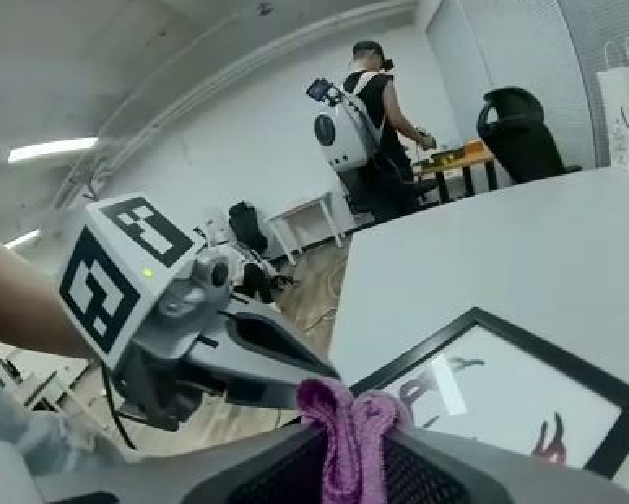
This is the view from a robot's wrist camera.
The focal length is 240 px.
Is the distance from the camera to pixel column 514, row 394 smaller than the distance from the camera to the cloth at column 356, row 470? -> No
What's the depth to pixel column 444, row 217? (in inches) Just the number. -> 19.1
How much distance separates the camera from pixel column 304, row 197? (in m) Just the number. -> 3.618
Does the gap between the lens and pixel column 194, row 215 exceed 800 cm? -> No
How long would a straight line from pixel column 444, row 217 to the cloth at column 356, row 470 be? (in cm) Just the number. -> 51.7
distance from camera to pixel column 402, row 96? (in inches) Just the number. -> 117.5
